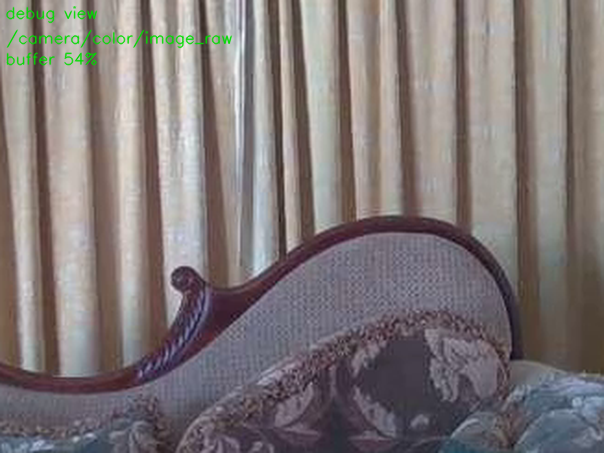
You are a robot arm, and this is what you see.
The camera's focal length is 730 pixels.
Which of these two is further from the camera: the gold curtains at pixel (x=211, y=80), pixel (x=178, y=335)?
The gold curtains at pixel (x=211, y=80)
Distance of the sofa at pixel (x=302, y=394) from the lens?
About 1.49 meters
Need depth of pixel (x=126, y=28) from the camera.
About 2.30 meters
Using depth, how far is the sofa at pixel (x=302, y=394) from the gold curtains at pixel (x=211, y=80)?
About 1.18 meters
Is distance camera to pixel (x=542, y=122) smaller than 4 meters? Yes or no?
Yes
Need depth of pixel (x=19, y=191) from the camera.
About 2.25 meters
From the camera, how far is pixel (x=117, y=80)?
About 2.29 meters
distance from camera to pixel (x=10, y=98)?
About 2.26 meters
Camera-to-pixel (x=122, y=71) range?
About 2.29 meters
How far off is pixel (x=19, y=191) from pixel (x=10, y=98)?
About 0.29 meters
